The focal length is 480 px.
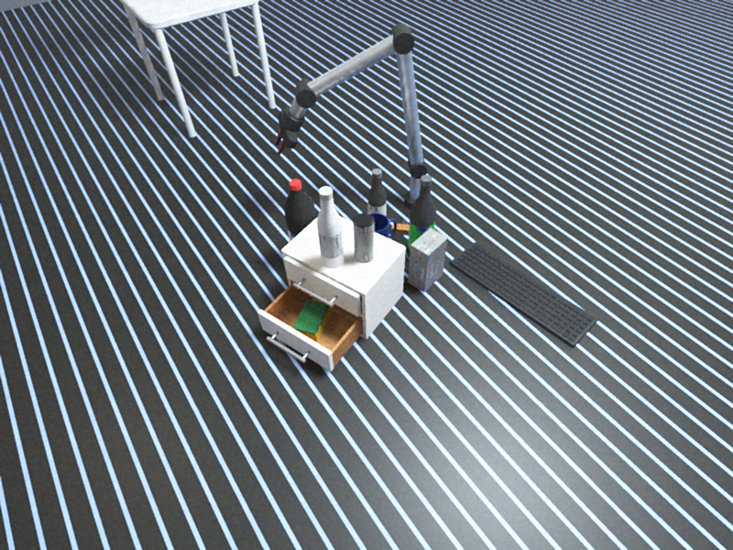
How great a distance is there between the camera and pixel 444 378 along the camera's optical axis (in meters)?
1.242

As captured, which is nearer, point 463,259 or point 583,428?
point 583,428

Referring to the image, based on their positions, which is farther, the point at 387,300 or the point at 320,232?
the point at 387,300

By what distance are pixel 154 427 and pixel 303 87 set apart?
960 mm

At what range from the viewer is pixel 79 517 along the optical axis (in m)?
1.035

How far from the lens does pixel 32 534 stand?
1014 millimetres

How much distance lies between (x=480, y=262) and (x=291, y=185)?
0.624 meters

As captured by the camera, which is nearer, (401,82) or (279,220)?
(401,82)

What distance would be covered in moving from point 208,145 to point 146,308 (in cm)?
83.8

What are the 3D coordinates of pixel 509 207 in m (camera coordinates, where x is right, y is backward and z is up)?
(0.504, -1.676, 0.237)

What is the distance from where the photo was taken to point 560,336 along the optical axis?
4.280 feet

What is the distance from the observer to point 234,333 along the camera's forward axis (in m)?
1.346

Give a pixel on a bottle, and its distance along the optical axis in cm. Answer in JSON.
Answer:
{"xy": [329, 231], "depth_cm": 113.0}

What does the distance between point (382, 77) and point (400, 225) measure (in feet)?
3.537

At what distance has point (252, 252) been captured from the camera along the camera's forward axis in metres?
1.553

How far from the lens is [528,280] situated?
1434 mm

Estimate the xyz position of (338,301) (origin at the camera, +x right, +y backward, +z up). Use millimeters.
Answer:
(-73, -1250, -68)

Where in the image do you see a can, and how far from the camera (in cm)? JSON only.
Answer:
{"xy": [364, 237], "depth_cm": 116.5}

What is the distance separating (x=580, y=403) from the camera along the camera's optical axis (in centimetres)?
118.9
